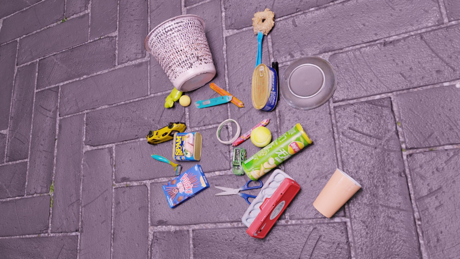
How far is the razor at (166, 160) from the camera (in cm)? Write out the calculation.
Edges: (153, 154), (180, 174)
Actual size parallel to the image plane ≈ 11.9 cm
Apparent size = √((180 − 153)² + (174 − 154)²) = 34 px
Focal length ≈ 330 px
Depth = focal length × actual size / apparent size = 330 × 11.9 / 34 = 115.5 cm
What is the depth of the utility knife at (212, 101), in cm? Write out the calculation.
Edges: (195, 105), (232, 97)
Actual size parallel to the image plane ≈ 12.9 cm
Apparent size = √((232 − 195)² + (105 − 97)²) = 38 px
Depth = focal length × actual size / apparent size = 330 × 12.9 / 38 = 112.0 cm
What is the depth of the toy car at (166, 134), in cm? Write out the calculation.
Edges: (147, 140), (186, 125)
Actual size parallel to the image plane ≈ 14.9 cm
Apparent size = √((186 − 147)² + (140 − 125)²) = 42 px
Depth = focal length × actual size / apparent size = 330 × 14.9 / 42 = 117.1 cm
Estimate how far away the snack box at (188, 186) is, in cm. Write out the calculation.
Edges: (165, 197), (204, 174)
Actual size parallel to the image plane ≈ 15.3 cm
Apparent size = √((204 − 165)² + (197 − 174)²) = 45 px
Depth = focal length × actual size / apparent size = 330 × 15.3 / 45 = 112.2 cm
